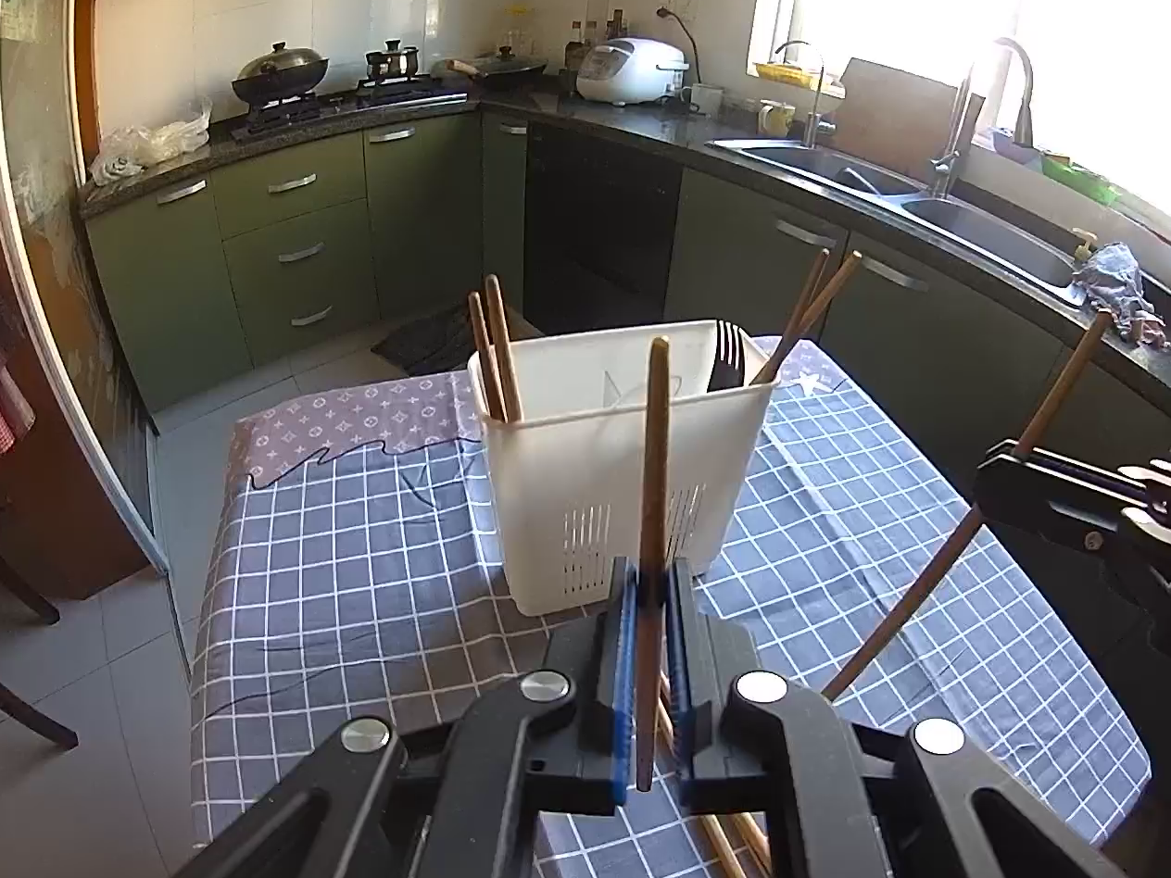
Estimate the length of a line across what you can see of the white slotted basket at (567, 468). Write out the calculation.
Real size ≈ 13.4 cm
Opposite edges: (491, 484), (757, 436)
Apparent size = √((757 − 491)² + (484 − 436)²) = 270 px
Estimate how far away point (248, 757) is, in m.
0.225
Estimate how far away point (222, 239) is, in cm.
119.1
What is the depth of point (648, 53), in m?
1.395
